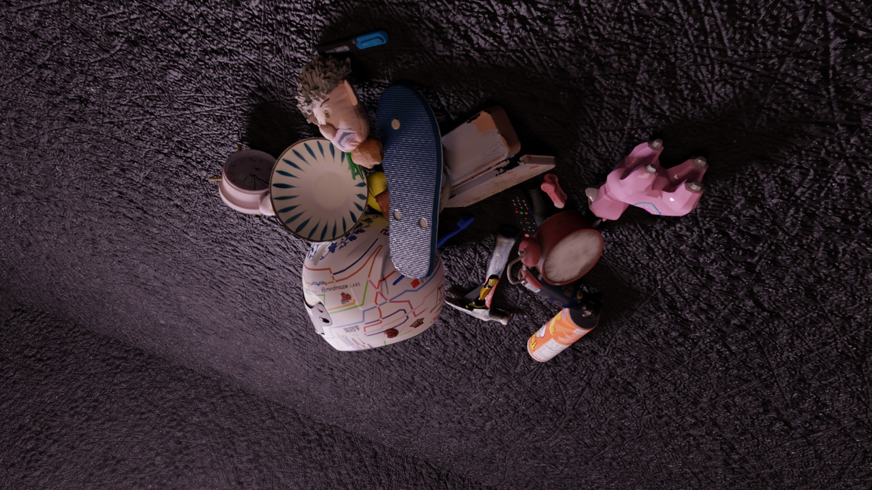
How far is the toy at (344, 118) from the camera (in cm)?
89.5
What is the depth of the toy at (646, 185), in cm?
83.5
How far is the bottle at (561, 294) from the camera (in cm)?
112.2
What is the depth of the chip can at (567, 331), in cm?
124.7
